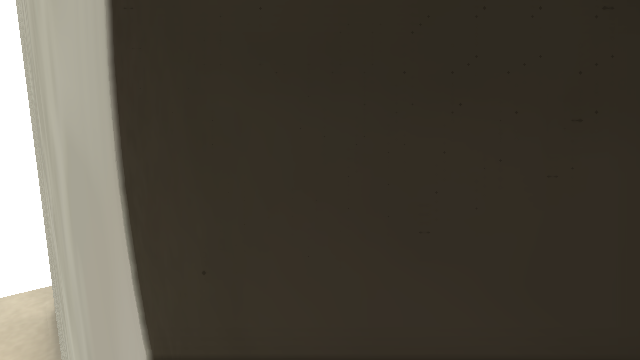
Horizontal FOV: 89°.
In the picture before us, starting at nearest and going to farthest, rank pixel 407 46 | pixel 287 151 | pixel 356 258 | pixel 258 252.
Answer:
1. pixel 407 46
2. pixel 356 258
3. pixel 287 151
4. pixel 258 252

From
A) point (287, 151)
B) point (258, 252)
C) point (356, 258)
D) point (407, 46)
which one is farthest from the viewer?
point (258, 252)

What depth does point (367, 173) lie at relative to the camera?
10.9cm

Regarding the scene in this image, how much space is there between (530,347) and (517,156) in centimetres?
4.5

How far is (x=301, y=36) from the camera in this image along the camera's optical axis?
5.03 inches

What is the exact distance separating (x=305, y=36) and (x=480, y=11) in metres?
0.067

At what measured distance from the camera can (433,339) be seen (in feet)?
0.315

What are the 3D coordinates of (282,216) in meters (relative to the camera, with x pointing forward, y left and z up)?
(0.150, 0.017, -0.017)

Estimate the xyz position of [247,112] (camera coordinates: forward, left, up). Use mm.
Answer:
(165, 37, 34)

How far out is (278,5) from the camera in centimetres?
13.7

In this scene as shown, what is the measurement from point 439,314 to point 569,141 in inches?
2.22

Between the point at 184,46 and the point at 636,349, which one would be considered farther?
the point at 184,46

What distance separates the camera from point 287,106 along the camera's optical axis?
13.9 cm

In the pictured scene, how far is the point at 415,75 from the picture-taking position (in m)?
0.092

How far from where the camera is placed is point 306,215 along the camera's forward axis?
0.448ft

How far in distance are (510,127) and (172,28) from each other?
0.782 ft

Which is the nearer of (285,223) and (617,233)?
(617,233)

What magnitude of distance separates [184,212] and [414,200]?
0.206 m

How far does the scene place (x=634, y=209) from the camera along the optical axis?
0.199 ft

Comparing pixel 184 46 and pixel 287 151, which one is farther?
pixel 184 46

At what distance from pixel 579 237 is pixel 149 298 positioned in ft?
1.358

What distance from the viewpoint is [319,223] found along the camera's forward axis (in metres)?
0.131

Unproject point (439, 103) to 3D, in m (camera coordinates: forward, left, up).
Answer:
(0.088, -0.032, 0.021)
